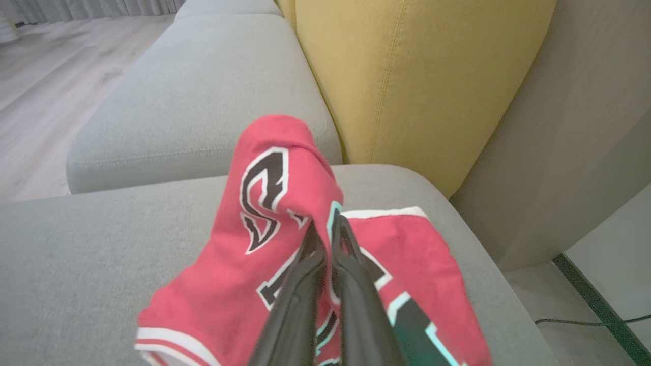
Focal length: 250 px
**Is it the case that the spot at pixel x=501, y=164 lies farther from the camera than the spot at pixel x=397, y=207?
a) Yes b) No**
a

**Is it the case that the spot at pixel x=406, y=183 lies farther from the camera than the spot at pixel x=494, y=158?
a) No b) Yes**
a

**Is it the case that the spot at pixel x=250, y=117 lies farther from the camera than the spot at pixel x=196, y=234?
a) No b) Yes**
b

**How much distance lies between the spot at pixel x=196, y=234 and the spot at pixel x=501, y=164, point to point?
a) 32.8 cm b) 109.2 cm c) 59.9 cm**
c

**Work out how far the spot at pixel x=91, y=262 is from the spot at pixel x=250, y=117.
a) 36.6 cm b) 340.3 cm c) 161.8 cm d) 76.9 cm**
a

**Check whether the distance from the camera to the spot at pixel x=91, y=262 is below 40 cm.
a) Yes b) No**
a

